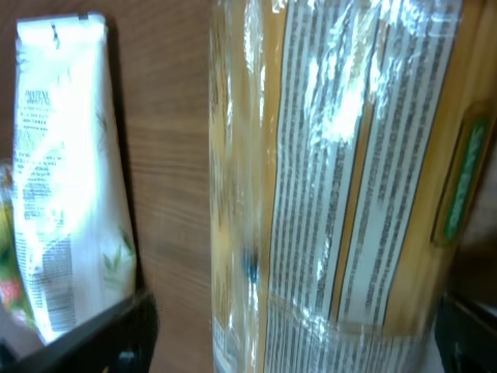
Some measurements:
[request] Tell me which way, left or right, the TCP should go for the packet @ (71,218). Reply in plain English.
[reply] Easy: left.
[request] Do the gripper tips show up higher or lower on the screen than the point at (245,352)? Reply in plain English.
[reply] In the picture, the gripper tips appear higher than the point at (245,352).
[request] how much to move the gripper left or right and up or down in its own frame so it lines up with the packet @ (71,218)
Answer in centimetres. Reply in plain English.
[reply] Move the gripper 12.4 centimeters left and 2.2 centimeters down.
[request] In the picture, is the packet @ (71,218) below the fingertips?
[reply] No.
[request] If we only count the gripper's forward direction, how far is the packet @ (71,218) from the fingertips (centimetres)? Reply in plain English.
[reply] About 8.8 centimeters.
